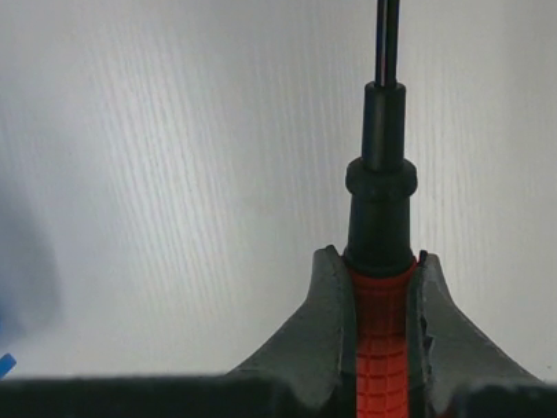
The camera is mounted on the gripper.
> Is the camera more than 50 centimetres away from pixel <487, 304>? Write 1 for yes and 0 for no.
0
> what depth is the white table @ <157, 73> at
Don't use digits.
thirty-three centimetres
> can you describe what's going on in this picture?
a dark gripper is holding a tool with a coloured, textured grip and a black collar, with a thin dark shaft pointing up toward the top of the photo. behind it is a pale, faintly striped surface that's mostly empty. a bit of something blue pokes in at the left edge near the bottom.
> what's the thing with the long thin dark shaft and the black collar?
it looks like a screwdriver.
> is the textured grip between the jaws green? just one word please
red
